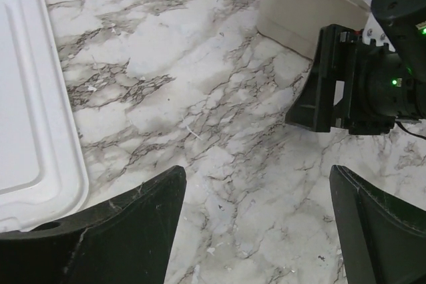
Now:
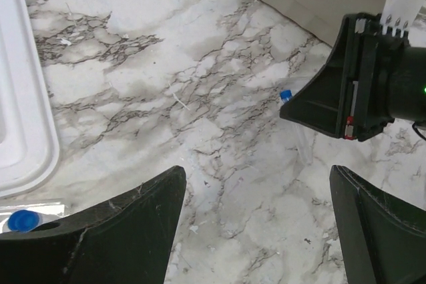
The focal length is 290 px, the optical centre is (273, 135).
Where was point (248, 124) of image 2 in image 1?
[257, 149]
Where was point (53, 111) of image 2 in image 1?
[82, 150]
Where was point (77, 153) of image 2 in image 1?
[103, 186]
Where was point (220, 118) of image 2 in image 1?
[230, 145]
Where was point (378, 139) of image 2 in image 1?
[386, 154]
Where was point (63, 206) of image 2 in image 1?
hidden
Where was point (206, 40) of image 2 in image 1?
[214, 75]
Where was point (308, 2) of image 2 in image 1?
[305, 32]
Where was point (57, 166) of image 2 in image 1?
[87, 198]
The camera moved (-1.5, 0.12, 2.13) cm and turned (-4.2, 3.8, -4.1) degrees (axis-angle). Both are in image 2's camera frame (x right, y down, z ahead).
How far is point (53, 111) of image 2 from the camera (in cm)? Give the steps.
Same point in image 1: (82, 150)
Lens distortion: small
Corrected for the turn = (82, 150) rotated by (4.2, -3.8, 4.1) degrees = (53, 114)
Shift in y = 114 − 111 = 3 px, too small to triangulate
Estimated depth ≈ 26.0 cm
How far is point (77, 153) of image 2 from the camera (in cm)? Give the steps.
Same point in image 1: (103, 186)
Lens distortion: small
Corrected for the turn = (103, 186) rotated by (4.2, -3.8, 4.1) degrees = (75, 153)
Shift in x = 75 − 77 = -2 px, too small to triangulate
Estimated depth ≈ 25.9 cm
